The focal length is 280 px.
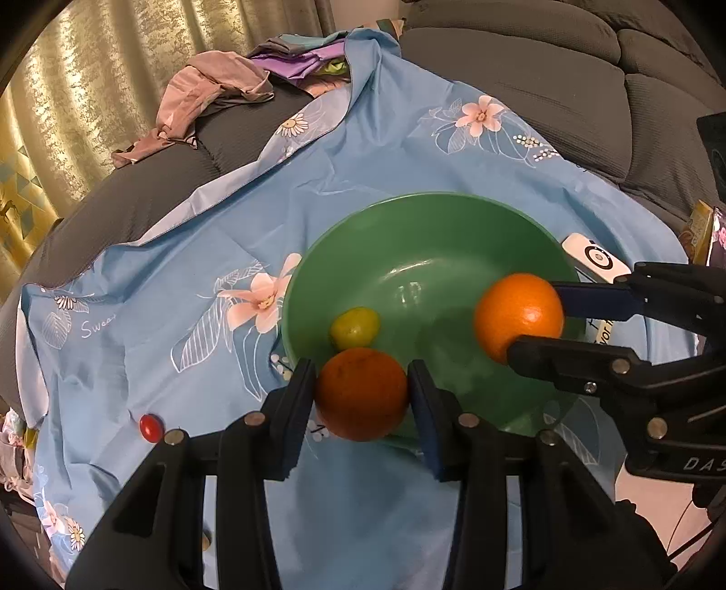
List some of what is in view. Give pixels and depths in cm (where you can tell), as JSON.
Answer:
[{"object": "green bowl", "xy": [454, 218], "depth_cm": 23.8}, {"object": "brighter orange", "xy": [518, 314], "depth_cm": 10.2}, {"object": "light blue flowered cloth", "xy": [182, 272], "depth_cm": 36.9}, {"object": "grey sofa", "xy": [545, 68]}, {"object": "small yellow-green fruit", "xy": [354, 328], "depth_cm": 22.2}, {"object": "darker orange", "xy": [362, 394], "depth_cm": 10.0}]

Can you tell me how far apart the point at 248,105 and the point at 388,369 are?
2.016ft

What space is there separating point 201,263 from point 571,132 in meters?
0.778

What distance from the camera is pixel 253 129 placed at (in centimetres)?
46.4

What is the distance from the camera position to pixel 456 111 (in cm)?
49.3

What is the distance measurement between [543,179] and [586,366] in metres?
0.404

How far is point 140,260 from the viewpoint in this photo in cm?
37.5

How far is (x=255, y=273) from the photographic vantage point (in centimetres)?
31.1

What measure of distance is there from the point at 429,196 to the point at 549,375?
19.0 cm

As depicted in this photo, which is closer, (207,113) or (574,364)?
(574,364)

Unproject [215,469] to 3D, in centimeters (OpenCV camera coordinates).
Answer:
(-4.3, 5.0, 6.0)

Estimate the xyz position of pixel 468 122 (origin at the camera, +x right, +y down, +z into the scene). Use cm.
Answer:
(22.2, -36.8, 47.6)

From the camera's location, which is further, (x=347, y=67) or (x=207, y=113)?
(x=347, y=67)

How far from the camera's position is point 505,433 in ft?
0.231

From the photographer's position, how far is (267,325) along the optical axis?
0.229 meters

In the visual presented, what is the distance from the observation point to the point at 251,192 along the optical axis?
478 mm

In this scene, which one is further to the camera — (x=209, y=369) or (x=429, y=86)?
(x=429, y=86)

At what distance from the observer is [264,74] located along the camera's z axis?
400 millimetres
